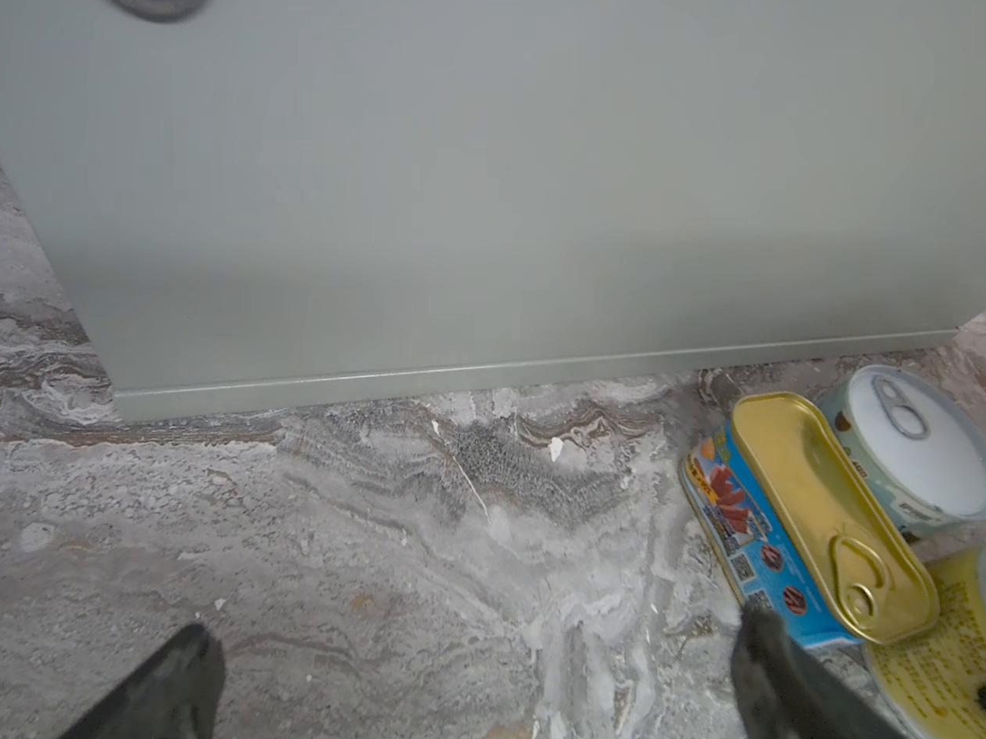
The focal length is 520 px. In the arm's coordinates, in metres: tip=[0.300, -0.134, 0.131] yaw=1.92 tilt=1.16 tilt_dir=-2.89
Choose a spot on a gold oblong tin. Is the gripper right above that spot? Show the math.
Gold oblong tin: pixel (872, 580)
Going straight down, the gripper lands at: (391, 725)
Offset right in the image ≈ 0.184 m
Offset up in the image ≈ 0.044 m
Image right, in the arm's axes = (cos(yaw), sin(yaw)) = (cos(1.92), sin(1.92)) = (-0.342, 0.940)
Image up, in the arm's axes = (-sin(yaw), cos(yaw)) = (-0.940, -0.342)
Move = offset right × image right + offset up × image up = 0.184 × (-0.342, 0.940) + 0.044 × (-0.940, -0.342) = (-0.104, 0.158) m
Target = tip + move = (0.300, -0.134) + (-0.104, 0.158) = (0.196, 0.024) m
Length of the move = √((-0.104)² + 0.158²) = 0.189 m
Lined up (within 0.02 m)? 0.189 ≥ 0.02, so no
